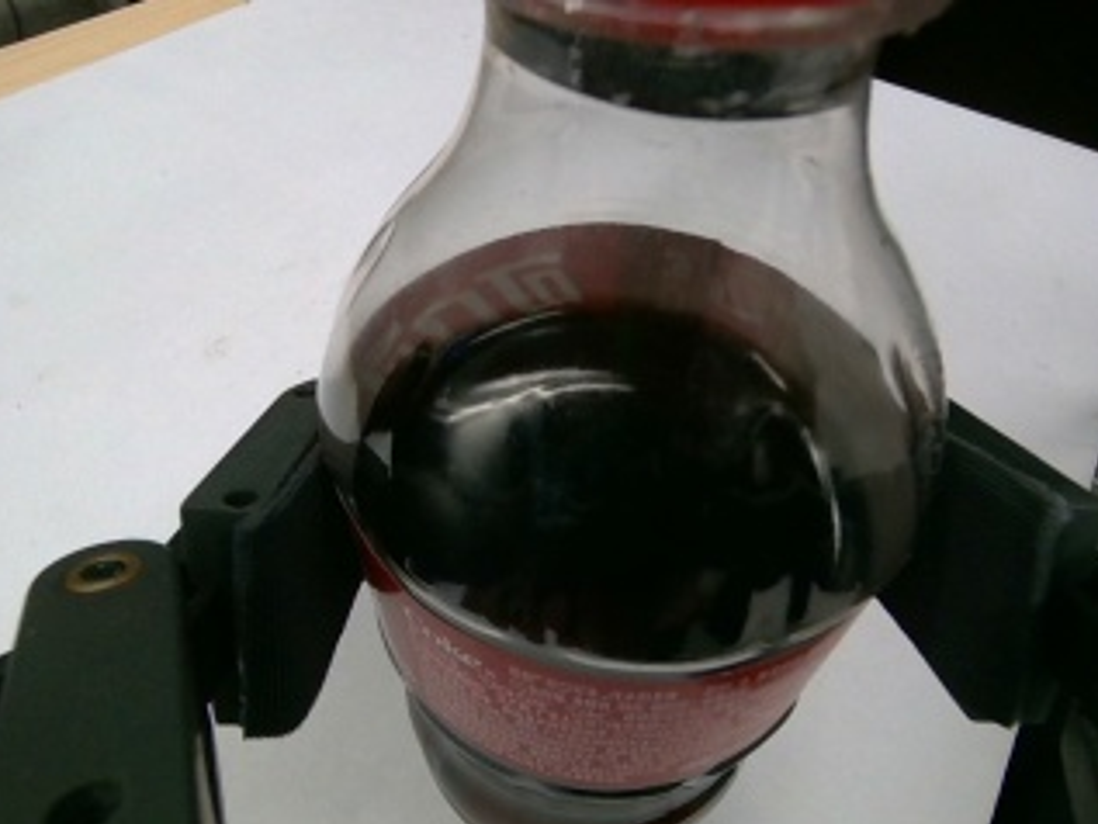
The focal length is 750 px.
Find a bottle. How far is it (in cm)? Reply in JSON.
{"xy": [635, 379], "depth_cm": 6.6}
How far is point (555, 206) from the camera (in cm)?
6.4
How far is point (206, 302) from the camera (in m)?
0.287
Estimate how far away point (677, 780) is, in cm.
9.1
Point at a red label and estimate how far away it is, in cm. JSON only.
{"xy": [590, 728], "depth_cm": 7.9}
